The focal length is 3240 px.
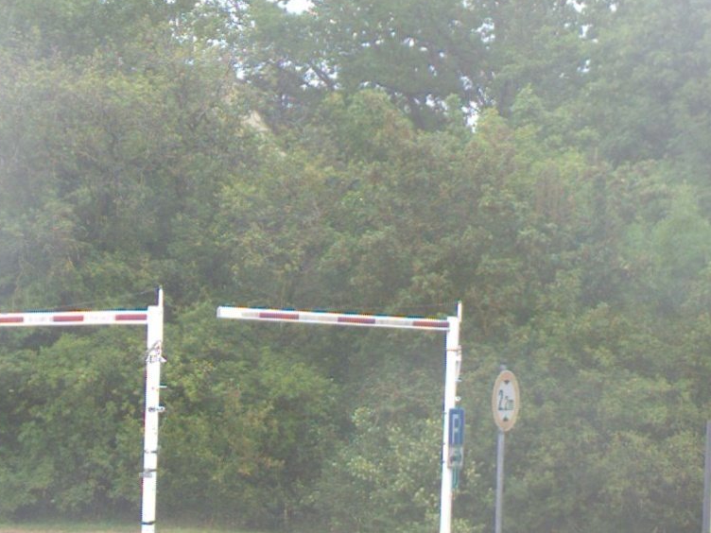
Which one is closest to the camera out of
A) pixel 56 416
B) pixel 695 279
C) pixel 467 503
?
pixel 467 503

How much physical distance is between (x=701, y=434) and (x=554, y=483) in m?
1.94

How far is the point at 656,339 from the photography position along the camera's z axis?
134 ft

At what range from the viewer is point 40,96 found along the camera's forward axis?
136ft

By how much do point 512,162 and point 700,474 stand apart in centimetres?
462

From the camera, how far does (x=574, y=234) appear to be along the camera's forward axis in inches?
1592

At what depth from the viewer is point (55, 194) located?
41.9 metres

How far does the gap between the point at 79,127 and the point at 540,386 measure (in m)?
10.6

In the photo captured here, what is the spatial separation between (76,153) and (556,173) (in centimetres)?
646

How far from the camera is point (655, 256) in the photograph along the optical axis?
4105 centimetres

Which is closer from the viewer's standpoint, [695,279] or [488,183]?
[488,183]

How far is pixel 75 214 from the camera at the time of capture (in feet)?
136

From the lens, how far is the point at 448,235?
136 ft

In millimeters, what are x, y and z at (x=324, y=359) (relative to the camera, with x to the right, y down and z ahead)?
(-389, 1161, 40738)

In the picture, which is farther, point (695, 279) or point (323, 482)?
point (695, 279)

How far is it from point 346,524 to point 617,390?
4.32 meters

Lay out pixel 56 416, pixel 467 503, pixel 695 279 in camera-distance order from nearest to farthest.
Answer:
pixel 467 503 → pixel 56 416 → pixel 695 279

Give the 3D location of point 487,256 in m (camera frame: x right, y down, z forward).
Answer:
(1.69, -0.12, 41.90)

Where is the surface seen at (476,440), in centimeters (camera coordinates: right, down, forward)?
(121, 173, 3244)

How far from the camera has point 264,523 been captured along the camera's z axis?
38.6 meters

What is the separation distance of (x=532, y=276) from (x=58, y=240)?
6.24 metres

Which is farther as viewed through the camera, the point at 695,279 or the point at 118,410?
the point at 695,279

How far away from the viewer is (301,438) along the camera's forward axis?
41480mm
